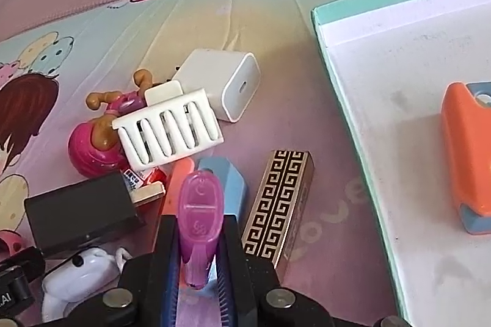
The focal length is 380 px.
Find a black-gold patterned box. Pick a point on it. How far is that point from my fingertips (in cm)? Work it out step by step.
Where the fingertips would meet: at (196, 231), depth ≈ 12.9 cm
Black-gold patterned box: at (278, 210), depth ≈ 16.3 cm
Forward = object depth - fingertip depth = 16.3 - 12.9 = 3.4 cm
Right of the fingertips ≈ 3.7 cm
Down from the fingertips ≈ 0.1 cm
Distance = sqrt(forward^2 + right^2 + down^2) = sqrt(3.4^2 + 3.7^2 + 0.1^2) = 5.0 cm
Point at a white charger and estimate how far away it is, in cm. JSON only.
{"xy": [223, 81], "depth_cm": 21.5}
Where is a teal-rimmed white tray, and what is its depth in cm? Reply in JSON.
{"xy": [345, 75], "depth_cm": 20.6}
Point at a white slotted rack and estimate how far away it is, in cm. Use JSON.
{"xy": [167, 127], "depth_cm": 18.8}
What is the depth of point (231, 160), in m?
0.208
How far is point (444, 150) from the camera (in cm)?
15.2
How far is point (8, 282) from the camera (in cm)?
14.0
